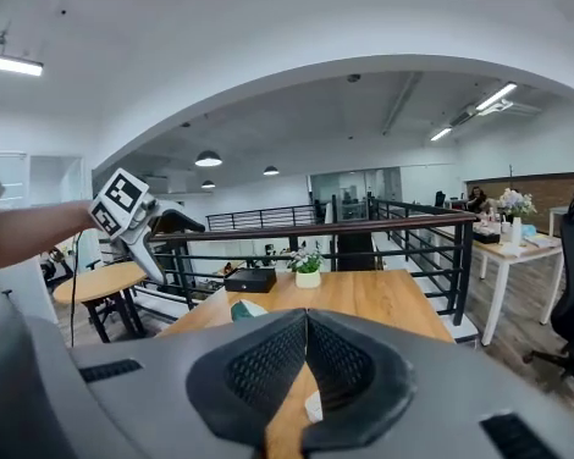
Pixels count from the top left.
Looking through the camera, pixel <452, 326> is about 3 feet away.
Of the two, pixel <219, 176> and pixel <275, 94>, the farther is pixel <219, 176>.
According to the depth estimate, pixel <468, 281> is 3 feet from the camera.
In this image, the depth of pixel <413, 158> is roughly 17 feet.
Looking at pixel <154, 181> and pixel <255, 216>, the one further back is pixel <255, 216>.
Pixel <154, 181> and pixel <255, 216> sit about 13 feet from each other.
